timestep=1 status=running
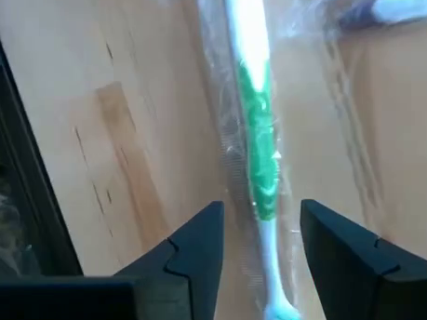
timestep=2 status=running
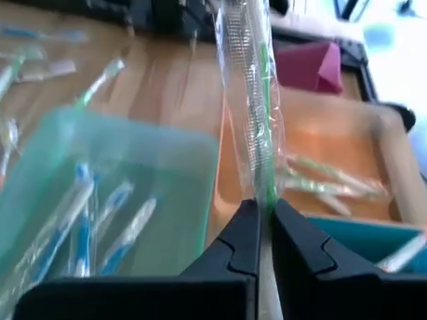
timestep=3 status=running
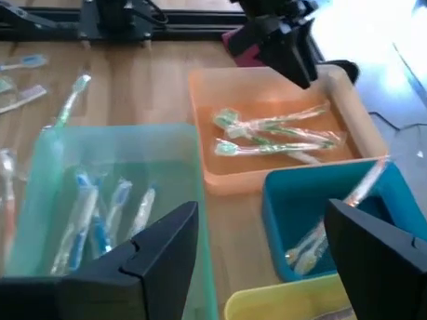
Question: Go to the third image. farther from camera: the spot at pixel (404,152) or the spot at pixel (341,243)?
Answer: spot at pixel (404,152)

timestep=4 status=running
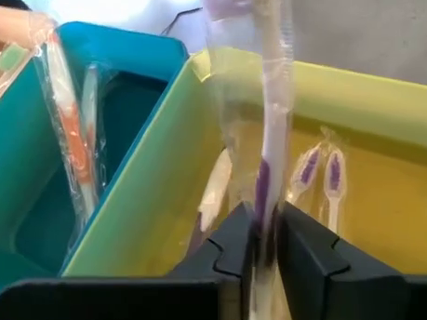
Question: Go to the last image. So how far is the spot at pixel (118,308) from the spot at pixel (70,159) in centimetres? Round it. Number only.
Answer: 21

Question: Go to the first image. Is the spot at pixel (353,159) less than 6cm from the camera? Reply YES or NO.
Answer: NO

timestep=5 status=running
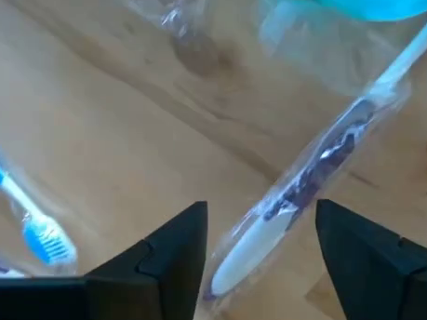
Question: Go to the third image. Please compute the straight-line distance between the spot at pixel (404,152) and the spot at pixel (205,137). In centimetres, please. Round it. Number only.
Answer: 153

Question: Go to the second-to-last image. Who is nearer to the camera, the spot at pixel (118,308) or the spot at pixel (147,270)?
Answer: spot at pixel (118,308)

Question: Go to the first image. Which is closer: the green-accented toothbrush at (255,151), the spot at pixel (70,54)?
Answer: green-accented toothbrush at (255,151)

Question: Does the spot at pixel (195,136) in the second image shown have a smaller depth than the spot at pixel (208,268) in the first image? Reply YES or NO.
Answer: NO

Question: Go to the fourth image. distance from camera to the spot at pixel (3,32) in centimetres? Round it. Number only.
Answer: 32

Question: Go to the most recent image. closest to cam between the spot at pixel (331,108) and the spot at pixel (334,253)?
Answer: spot at pixel (334,253)

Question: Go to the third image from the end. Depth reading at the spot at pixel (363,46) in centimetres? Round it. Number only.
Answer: 208

